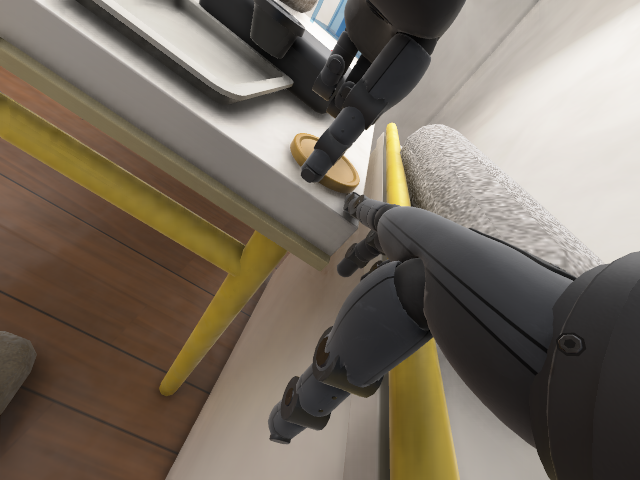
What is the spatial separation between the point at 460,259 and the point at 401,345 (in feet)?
0.114

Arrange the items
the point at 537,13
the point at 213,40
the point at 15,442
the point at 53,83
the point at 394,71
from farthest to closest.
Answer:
the point at 537,13 → the point at 15,442 → the point at 213,40 → the point at 53,83 → the point at 394,71

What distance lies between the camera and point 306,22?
1.253 metres

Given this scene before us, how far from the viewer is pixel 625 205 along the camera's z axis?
0.707 m

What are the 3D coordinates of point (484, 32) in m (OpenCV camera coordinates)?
(1.498, -1.889, 2.282)

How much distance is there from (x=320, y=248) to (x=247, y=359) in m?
0.464

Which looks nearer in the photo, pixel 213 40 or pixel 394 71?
pixel 394 71

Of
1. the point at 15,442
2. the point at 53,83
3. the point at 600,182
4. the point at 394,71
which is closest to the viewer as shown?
the point at 394,71

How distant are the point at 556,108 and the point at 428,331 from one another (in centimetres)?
165.9

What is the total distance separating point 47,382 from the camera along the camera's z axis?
0.579 m

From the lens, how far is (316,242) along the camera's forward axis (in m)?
0.223

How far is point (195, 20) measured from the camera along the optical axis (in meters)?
0.294

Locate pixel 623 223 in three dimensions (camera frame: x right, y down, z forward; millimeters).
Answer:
(832, -45, 687)

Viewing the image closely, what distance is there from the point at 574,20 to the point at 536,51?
19.5 centimetres

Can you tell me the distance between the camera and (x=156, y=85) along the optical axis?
17.4 cm

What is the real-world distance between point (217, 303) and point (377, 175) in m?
0.357

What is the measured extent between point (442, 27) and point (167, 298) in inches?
37.64

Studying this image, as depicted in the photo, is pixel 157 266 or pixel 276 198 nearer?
pixel 276 198

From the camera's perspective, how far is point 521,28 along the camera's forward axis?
81.84 inches

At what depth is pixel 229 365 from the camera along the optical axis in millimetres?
729

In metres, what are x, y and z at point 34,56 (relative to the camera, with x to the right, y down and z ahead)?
(-0.204, -0.131, 0.179)

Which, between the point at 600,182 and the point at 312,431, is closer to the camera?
the point at 312,431

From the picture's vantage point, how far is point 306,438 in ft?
0.679
